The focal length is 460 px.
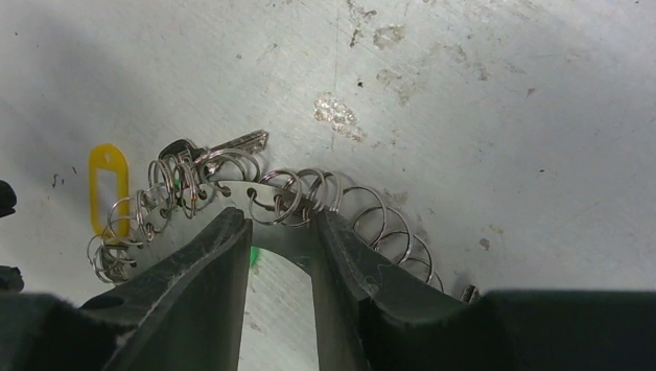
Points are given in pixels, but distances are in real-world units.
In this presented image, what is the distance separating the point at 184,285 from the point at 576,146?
121 millimetres

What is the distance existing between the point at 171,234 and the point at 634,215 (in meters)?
0.173

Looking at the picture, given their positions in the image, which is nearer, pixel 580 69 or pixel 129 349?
pixel 129 349

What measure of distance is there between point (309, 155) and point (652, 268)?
0.368 feet

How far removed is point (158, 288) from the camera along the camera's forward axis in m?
0.078

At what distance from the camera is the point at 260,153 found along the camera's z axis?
17.6 centimetres

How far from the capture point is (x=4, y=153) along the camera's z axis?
0.226 meters

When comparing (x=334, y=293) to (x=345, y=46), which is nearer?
(x=334, y=293)

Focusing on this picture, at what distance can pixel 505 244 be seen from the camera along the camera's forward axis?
0.156 metres

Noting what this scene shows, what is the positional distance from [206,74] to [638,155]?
0.146 meters

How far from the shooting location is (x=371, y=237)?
0.171 metres

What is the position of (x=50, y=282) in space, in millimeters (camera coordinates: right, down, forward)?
(-154, 54, 241)

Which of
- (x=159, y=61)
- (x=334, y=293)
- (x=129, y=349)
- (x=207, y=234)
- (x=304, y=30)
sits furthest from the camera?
(x=159, y=61)

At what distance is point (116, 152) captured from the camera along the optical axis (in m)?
0.200

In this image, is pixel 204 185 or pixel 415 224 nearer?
pixel 415 224

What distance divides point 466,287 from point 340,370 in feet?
0.302

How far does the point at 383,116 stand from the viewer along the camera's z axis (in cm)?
15.7

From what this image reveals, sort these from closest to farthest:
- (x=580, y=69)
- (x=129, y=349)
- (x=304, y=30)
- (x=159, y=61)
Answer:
(x=129, y=349) → (x=580, y=69) → (x=304, y=30) → (x=159, y=61)

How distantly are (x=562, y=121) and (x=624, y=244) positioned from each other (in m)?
0.041

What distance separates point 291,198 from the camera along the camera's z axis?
0.580 feet

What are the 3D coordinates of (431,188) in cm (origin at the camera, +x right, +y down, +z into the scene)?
(3.5, 0.1, 15.9)

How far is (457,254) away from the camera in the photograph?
163 millimetres

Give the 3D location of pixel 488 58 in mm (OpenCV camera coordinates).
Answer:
(49, -39, 142)
